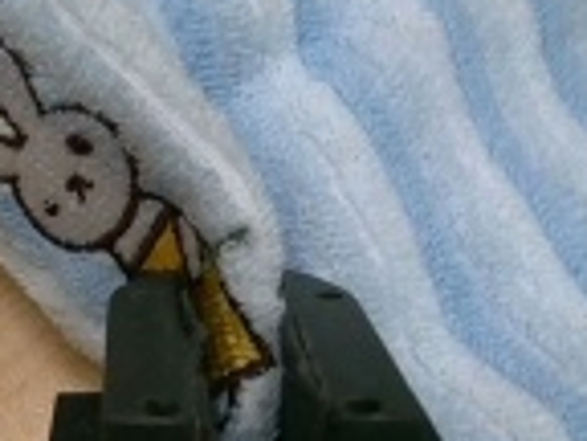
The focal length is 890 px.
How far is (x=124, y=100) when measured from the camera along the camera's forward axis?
0.306 feet

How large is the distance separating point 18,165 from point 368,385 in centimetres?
4.6

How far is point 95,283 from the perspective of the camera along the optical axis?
9.7 centimetres

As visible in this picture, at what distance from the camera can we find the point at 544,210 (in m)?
0.133

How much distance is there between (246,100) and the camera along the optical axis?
125 mm

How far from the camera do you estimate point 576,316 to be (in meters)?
0.122

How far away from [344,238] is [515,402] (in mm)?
28

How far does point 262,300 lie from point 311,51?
0.195 feet

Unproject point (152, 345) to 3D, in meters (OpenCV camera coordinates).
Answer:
(-0.014, 0.012, 0.083)

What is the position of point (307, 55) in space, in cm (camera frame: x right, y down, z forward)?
(0.1, -2.5, 14.2)

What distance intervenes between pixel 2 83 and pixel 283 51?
54 mm

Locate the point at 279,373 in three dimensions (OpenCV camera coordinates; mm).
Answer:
(-2, 16, 91)

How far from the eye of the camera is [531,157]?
139mm

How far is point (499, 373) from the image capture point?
11.2 cm

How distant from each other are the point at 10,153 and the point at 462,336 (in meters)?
0.059

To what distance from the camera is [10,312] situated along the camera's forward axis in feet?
0.371

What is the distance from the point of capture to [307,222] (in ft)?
0.370
